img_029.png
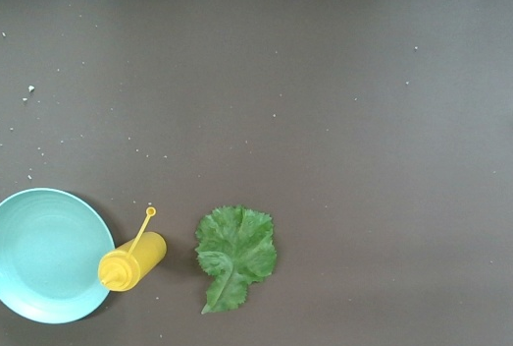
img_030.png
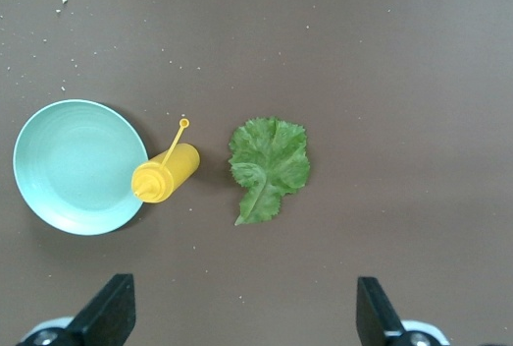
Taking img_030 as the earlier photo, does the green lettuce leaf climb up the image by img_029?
No.
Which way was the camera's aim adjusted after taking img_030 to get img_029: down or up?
Up.
